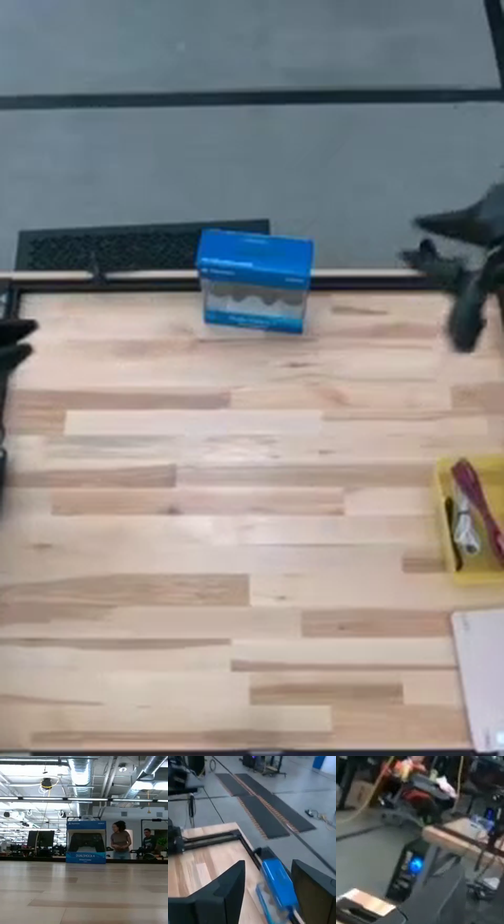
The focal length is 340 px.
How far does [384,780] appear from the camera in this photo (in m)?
4.479

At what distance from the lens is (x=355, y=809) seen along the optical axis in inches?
186.29

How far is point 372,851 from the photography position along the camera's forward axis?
359.9 centimetres

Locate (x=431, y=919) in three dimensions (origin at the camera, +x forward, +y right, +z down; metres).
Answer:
(0.070, 0.003, 0.016)

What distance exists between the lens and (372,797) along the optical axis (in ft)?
15.119

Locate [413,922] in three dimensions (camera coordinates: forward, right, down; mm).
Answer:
(70, -1, 16)

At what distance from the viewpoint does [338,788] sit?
4.572 metres

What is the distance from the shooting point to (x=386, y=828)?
449.3cm

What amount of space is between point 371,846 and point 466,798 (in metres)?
1.331

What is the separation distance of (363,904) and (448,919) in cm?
90.8

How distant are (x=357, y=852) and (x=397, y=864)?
826mm

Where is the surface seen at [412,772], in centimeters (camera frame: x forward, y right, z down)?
(421.3, -7.4, -82.2)

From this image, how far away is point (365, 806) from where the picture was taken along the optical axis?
4.675 m

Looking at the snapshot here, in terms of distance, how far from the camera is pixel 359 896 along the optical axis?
100.7cm

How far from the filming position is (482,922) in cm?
78.4
